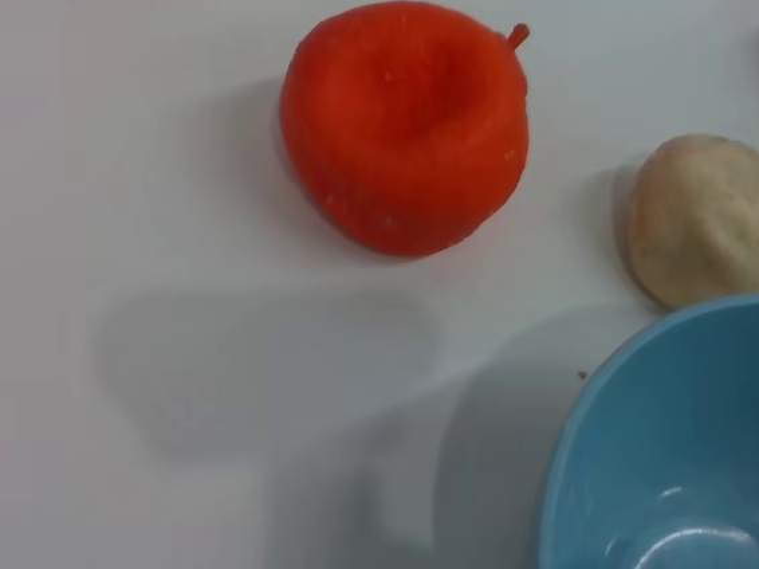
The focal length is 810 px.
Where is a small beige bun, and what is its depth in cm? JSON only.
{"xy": [722, 219], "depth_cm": 26.7}
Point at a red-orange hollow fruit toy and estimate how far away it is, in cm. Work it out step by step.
Position in the image: (402, 124)
Opposite edges: (404, 2), (404, 256)
Apparent size = 256 − 2 = 254 px
Physical size ≈ 8.2 cm
Distance = focal length × physical size / apparent size = 810 × 8.2 / 254 = 26.1 cm
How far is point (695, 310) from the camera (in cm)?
21.2
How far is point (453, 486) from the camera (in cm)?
24.5
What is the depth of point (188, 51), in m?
0.304
